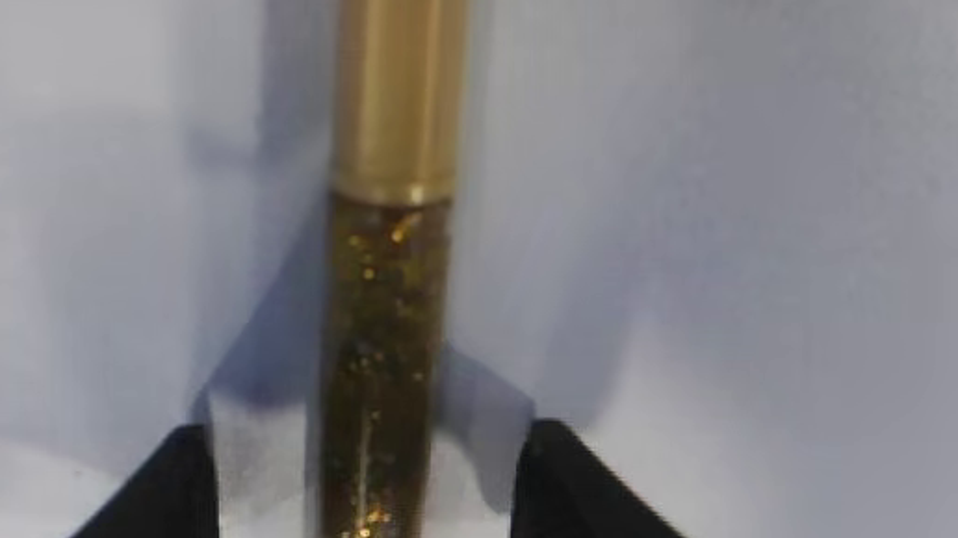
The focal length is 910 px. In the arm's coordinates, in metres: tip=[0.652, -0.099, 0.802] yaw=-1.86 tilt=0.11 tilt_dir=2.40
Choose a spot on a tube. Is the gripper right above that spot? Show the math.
Tube: pixel (383, 407)
Going straight down, the gripper lands at: (361, 450)
Offset right in the image ≈ 0.003 m
Offset up in the image ≈ 0.014 m
Image right, in the arm's axes = (cos(yaw), sin(yaw)) = (cos(-1.86), sin(-1.86)) = (-0.285, -0.958)
Image up, in the arm's axes = (-sin(yaw), cos(yaw)) = (0.958, -0.285)
Move = offset right × image right + offset up × image up = 0.003 × (-0.285, -0.958) + 0.014 × (0.958, -0.285) = (0.013, -0.007) m
New position = tip + move = (0.652, -0.099) + (0.013, -0.007) = (0.665, -0.106) m
Length of the move = √(0.013² + (-0.007)²) = 0.015 m
Lined up (within 0.02 m)? 0.015 < 0.02, so yes
